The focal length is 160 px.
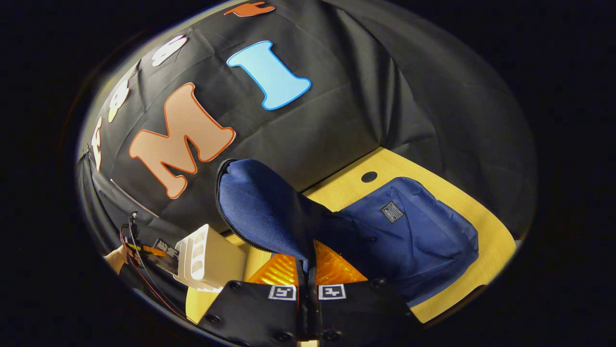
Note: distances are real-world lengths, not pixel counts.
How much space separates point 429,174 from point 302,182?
42.1cm

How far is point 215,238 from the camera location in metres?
0.412

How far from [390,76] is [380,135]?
27.0 cm

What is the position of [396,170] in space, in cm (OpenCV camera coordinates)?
(27.6, -2.6, 41.9)

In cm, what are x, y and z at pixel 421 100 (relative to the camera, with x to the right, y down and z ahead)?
(42.1, -32.3, 37.8)

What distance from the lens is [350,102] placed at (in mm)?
435

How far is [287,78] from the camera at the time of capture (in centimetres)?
37.2

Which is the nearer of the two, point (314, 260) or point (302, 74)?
point (314, 260)

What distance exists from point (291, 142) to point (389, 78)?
45.3 cm

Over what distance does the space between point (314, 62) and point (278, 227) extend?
1.719ft

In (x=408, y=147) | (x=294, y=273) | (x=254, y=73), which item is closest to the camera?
(x=294, y=273)

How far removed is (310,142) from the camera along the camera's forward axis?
1.562 ft

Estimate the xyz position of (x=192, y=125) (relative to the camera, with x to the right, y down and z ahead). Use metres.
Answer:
(-0.357, -0.184, 0.347)

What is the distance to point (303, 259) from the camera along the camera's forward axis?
0.296 feet

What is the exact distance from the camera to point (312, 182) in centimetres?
56.7

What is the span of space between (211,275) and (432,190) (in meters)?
0.624

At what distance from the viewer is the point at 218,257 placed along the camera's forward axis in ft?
1.163

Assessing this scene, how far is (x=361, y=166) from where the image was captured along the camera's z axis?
0.544 meters

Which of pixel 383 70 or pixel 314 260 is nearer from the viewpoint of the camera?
pixel 314 260

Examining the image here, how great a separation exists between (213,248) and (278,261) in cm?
42.9

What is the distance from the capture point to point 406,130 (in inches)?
18.94

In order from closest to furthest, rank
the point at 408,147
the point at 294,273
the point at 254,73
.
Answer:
the point at 294,273, the point at 254,73, the point at 408,147

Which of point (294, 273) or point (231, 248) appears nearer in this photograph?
point (294, 273)
